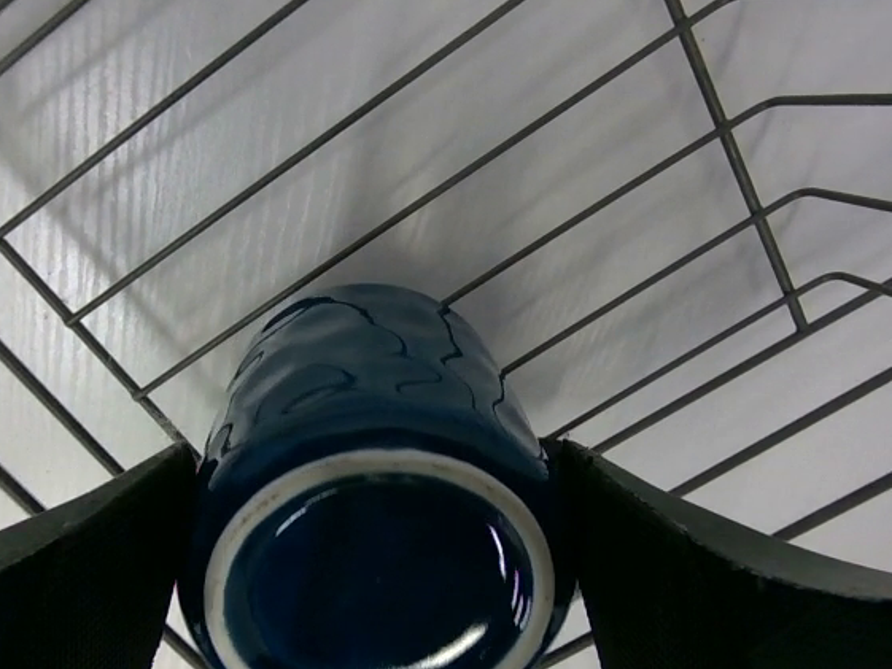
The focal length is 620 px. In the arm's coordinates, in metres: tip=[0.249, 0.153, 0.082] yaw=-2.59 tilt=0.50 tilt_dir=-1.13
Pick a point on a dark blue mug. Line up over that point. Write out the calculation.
Dark blue mug: pixel (377, 580)
Where the gripper would land: (372, 455)
Error right in the image ≈ -0.001 m
Error up in the image ≈ -0.008 m
Image right, in the arm's axes = (cos(yaw), sin(yaw)) = (cos(-2.59), sin(-2.59)) = (-0.852, -0.524)
Image up, in the arm's axes = (-sin(yaw), cos(yaw)) = (0.524, -0.852)
Move = error right × image right + error up × image up = -0.001 × (-0.852, -0.524) + (-0.008) × (0.524, -0.852) = (-0.003, 0.007) m
New position = tip + move = (0.249, 0.153) + (-0.003, 0.007) = (0.246, 0.160) m
Distance to move = √((-0.003)² + 0.007²) = 0.008 m
Already lined up (within 0.02 m)? 0.008 < 0.02, so yes
